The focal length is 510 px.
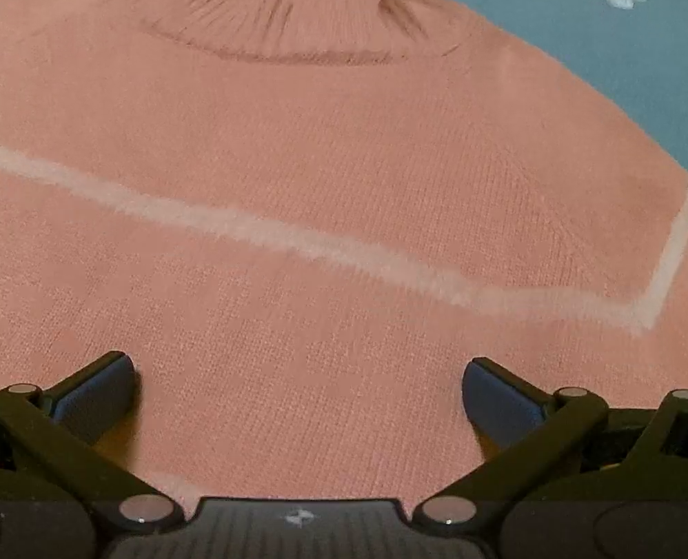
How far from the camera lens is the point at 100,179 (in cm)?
17.2

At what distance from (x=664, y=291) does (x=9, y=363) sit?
0.765 ft

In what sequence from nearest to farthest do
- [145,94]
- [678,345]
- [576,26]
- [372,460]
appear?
[372,460] → [678,345] → [145,94] → [576,26]

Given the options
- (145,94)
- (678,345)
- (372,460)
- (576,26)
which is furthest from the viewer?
(576,26)

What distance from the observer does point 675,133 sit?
0.778 feet

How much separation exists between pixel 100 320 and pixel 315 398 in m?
0.070

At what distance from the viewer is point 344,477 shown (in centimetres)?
13.3

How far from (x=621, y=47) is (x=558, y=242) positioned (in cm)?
19.3

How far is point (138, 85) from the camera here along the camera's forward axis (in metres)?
0.197

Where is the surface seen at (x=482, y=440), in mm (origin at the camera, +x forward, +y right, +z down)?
(140, 41, 47)

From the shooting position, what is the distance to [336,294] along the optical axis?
0.159 m

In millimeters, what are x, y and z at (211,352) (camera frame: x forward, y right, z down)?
(146, -39, 22)

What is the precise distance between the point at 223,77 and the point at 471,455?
175 millimetres

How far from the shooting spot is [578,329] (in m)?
0.159

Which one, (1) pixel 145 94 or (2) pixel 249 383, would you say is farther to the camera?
(1) pixel 145 94

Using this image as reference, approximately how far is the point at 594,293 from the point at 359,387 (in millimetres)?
90

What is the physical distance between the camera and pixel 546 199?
0.186 meters

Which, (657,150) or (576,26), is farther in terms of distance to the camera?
(576,26)

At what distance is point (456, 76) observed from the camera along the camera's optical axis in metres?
0.215

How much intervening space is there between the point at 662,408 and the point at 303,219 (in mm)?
125

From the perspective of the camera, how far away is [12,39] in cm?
20.7

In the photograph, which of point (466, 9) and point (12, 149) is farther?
point (466, 9)

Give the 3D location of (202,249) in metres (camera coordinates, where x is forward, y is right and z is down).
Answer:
(0.163, -0.046, -0.010)
